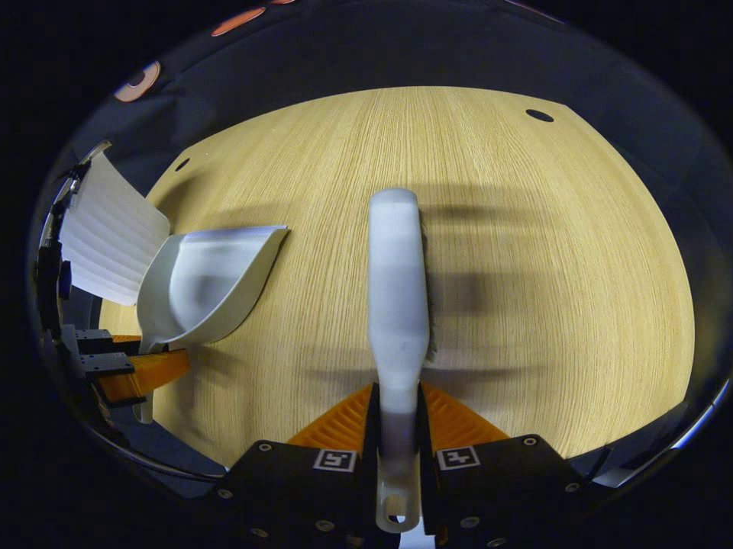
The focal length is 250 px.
Operator: How much more distant from the viewpoint is the point at (438, 247) than the broom located at (398, 290) (centimeters)? A rough figure will do. Return JSON.
Robot: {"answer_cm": 6}
Operator: distance the broom located at (398, 290) and the point at (438, 247)
Measure in centimeters. A rough figure will do. Return JSON.
Robot: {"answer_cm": 8}
Operator: In terms of depth, which comes first from the camera: the point at (349, 380) or the point at (511, 153)? Return JSON.
Robot: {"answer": "point at (349, 380)"}
Operator: For this image, determine the depth of the point at (432, 304). Measure in centimeters. A rough figure will do. Return JSON.
Robot: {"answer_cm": 17}
